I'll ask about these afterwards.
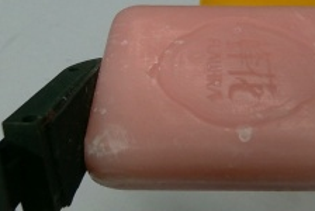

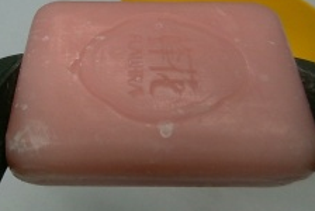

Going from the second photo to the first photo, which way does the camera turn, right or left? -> left
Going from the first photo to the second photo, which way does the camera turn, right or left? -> right
